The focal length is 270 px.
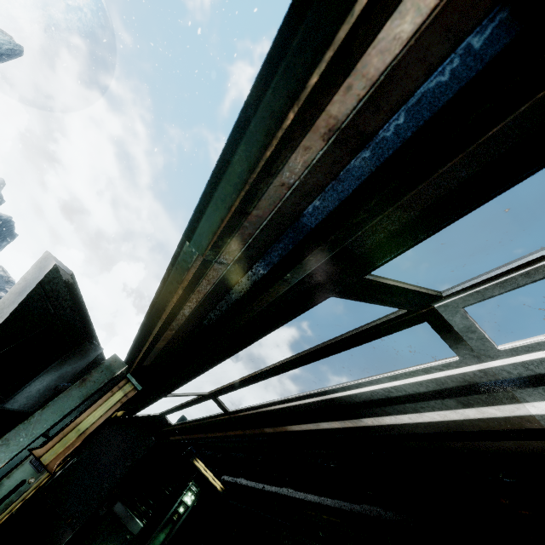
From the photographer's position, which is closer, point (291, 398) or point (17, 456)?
point (17, 456)

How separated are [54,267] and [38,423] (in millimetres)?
1028

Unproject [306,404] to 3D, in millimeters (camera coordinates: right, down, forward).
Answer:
(343, 1309, 2711)

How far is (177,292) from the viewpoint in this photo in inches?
42.6

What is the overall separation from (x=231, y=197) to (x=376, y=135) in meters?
0.35

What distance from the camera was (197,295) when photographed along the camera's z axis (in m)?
1.09

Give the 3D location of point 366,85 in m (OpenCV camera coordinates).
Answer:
(0.16, -0.32, 0.46)

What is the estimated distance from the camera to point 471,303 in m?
1.37

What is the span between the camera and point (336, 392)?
2.35m

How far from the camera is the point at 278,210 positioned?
71 centimetres

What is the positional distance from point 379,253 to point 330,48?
66 cm

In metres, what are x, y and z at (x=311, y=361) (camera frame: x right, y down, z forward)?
(0.33, 0.76, 2.33)

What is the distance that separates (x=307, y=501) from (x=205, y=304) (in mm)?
6910

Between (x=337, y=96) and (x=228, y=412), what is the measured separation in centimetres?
437

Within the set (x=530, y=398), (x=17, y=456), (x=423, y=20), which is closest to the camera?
(x=423, y=20)

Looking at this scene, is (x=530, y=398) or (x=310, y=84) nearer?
(x=310, y=84)

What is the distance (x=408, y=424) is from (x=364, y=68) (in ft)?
7.73

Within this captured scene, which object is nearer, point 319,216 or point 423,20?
point 423,20

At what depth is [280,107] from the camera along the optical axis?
50cm

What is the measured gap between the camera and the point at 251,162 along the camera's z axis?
591mm

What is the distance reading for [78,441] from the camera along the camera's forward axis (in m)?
1.71

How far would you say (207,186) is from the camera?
70 cm

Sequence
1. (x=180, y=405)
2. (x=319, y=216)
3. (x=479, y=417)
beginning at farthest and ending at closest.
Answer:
(x=180, y=405), (x=479, y=417), (x=319, y=216)
